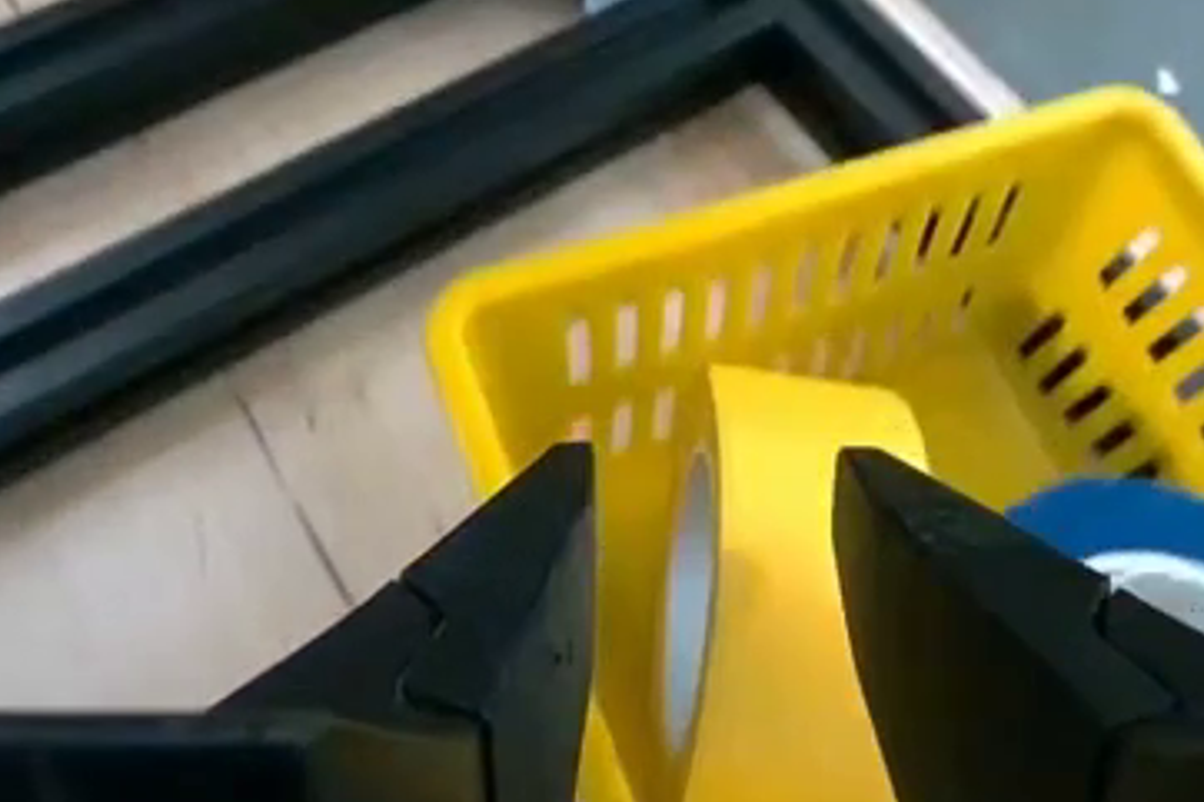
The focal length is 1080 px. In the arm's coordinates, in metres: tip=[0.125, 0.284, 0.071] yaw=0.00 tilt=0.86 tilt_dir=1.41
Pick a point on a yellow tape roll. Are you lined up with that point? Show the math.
Yellow tape roll: pixel (779, 603)
Where the gripper would land if lowered vertically: (689, 532)
Offset right in the picture ≈ 0.010 m
Offset up in the picture ≈ -0.007 m
Picture right, in the arm's axes = (cos(yaw), sin(yaw)) = (cos(0.00), sin(0.00)) = (1.000, 0.000)
Picture up, in the arm's axes = (-sin(yaw), cos(yaw)) = (0.000, 1.000)
Move = offset right × picture right + offset up × picture up = 0.010 × (1.000, 0.000) + (-0.007) × (0.000, 1.000) = (0.010, -0.007) m
Goal = tip + move = (0.125, 0.284) + (0.010, -0.007) = (0.135, 0.277) m
Distance to move = √(0.010² + (-0.007)²) = 0.012 m
Lined up (within 0.02 m)? 0.012 < 0.02, so yes
